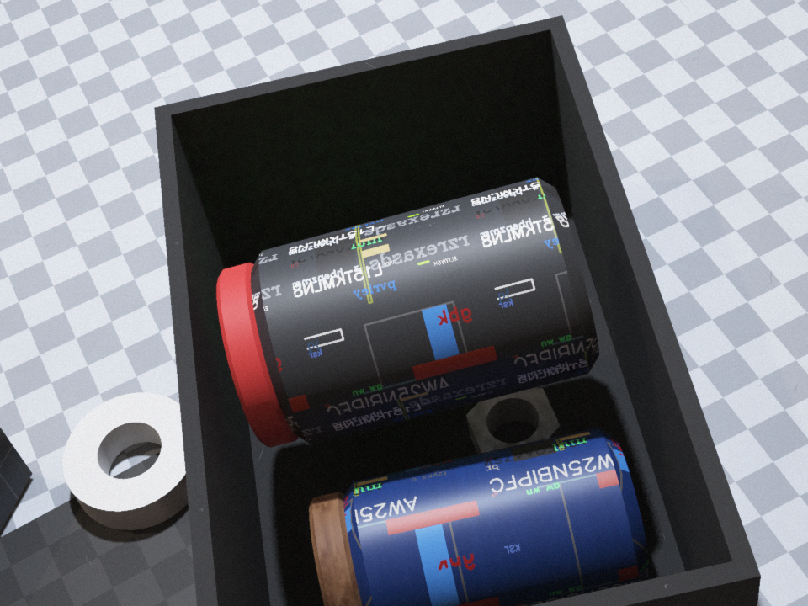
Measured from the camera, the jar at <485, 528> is 58.5 cm away.
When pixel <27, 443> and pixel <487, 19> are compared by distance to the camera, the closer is pixel <27, 443>.
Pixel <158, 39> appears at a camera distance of 90.6 cm.
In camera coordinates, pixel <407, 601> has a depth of 58.5 cm.
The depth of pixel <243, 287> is 59.5 cm.
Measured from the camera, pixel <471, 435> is 68.4 cm away.
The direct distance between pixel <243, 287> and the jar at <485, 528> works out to 13.9 cm.
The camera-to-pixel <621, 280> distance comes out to 63.4 cm.
